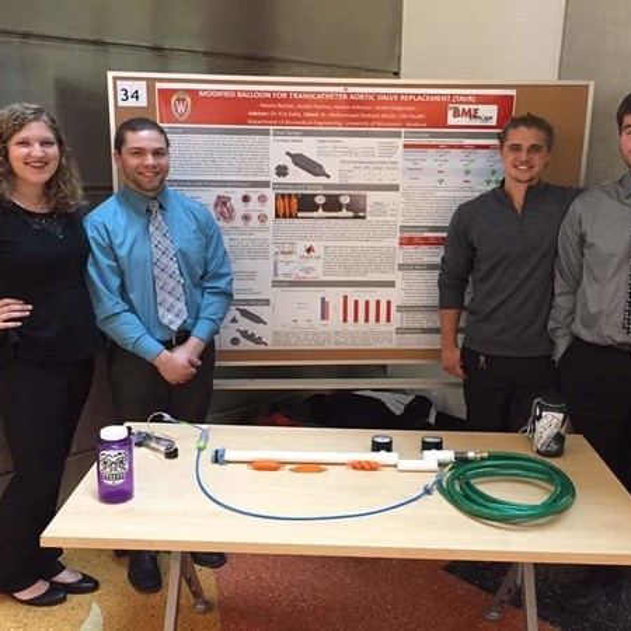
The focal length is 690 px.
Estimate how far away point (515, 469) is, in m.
1.632
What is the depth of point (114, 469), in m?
1.549
